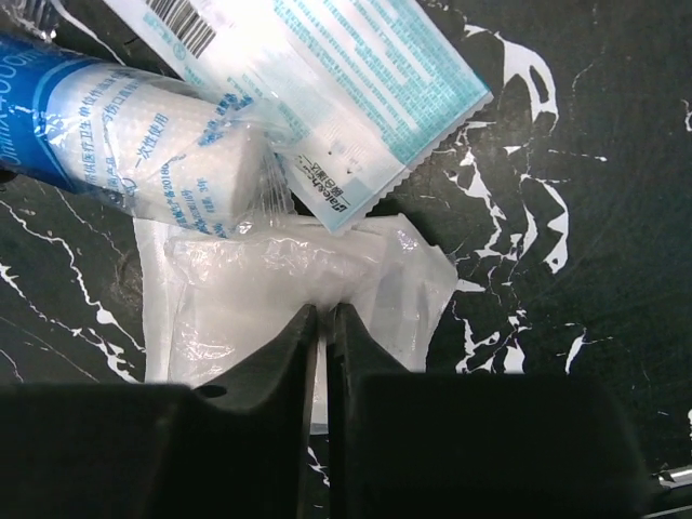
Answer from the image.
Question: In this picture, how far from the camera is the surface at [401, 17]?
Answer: approx. 11.0 centimetres

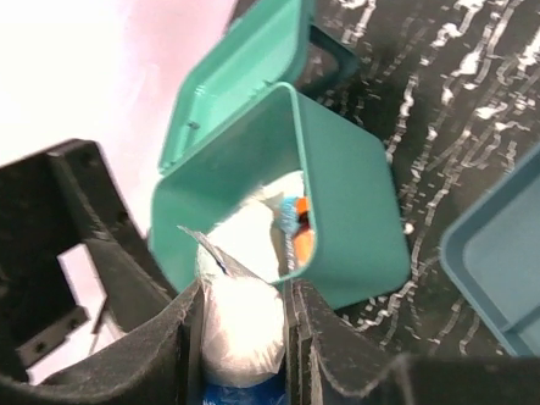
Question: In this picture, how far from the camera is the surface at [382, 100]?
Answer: approx. 46.0 centimetres

